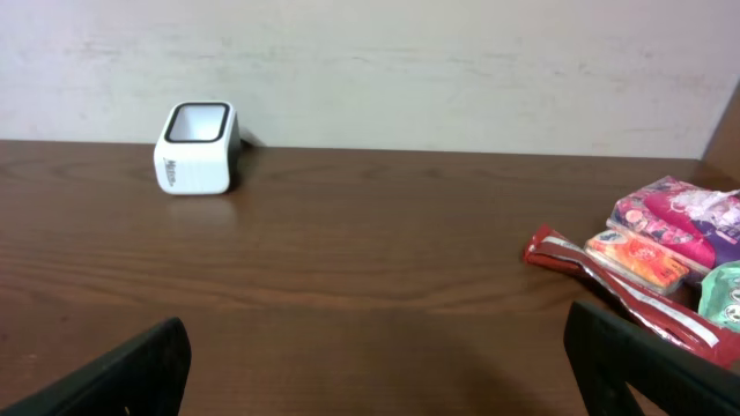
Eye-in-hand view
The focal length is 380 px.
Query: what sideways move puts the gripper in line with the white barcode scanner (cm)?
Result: That's 20.6cm to the left.
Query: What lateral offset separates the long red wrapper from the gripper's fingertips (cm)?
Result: For the long red wrapper: 17.8cm to the right.
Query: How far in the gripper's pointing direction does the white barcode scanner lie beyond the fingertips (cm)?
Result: Approximately 37.1cm.
